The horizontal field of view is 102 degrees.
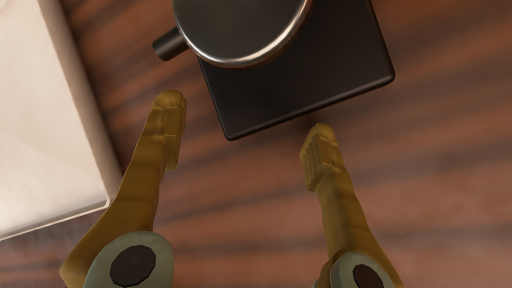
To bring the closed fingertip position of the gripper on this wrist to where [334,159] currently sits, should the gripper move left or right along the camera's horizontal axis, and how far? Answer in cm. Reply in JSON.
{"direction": "right", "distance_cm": 4.8}

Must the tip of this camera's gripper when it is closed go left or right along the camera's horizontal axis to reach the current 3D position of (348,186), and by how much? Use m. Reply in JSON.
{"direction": "right", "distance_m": 0.049}

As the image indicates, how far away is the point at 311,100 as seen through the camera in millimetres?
136

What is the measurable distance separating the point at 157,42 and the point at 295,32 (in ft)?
0.24

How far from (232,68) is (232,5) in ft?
0.08

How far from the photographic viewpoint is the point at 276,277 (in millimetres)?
185

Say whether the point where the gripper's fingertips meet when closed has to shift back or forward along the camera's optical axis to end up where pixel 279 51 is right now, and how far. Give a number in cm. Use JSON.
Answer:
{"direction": "back", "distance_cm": 4.6}

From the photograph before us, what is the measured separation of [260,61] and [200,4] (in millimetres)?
38

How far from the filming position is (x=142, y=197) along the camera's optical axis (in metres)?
0.07

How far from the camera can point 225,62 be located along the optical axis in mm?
93

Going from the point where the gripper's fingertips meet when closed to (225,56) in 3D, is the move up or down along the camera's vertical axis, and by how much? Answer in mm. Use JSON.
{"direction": "up", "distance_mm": 28}

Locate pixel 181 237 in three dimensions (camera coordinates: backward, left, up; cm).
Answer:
(-21.6, 7.7, -9.6)

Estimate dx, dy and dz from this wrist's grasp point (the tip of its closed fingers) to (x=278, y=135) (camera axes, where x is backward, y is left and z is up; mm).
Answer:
(-32, -23, -4)

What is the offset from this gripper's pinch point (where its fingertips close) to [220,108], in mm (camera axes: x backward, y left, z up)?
(-24, 22, 17)

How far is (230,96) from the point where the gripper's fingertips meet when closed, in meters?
0.03

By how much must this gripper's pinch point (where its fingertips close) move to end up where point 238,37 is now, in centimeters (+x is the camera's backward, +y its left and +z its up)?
(4.6, 0.3, 3.5)

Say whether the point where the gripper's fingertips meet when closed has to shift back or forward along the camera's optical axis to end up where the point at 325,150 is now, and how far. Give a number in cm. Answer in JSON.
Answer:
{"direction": "back", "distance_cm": 1.8}

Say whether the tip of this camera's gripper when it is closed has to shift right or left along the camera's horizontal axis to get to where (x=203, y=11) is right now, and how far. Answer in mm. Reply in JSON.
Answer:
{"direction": "left", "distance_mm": 18}

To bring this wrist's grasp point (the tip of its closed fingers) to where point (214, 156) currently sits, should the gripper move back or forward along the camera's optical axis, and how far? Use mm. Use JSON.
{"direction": "forward", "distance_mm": 54}

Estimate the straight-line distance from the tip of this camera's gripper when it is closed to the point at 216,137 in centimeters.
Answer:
5.9
